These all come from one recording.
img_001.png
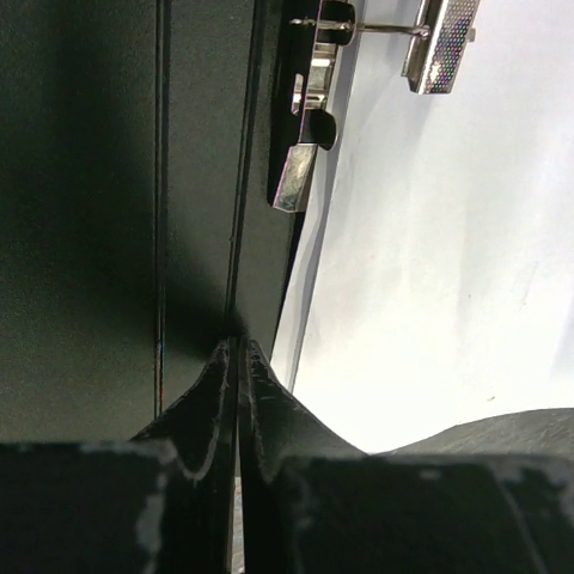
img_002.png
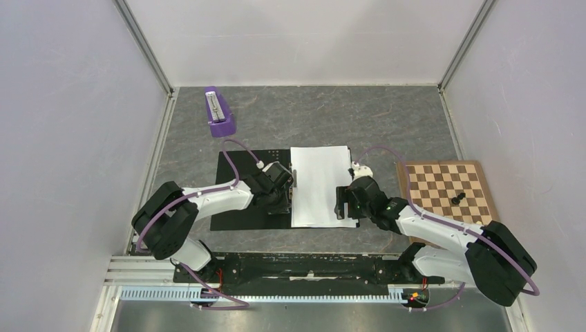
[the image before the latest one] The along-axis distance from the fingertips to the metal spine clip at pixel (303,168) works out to two centimetres.
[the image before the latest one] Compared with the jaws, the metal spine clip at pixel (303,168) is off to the right.
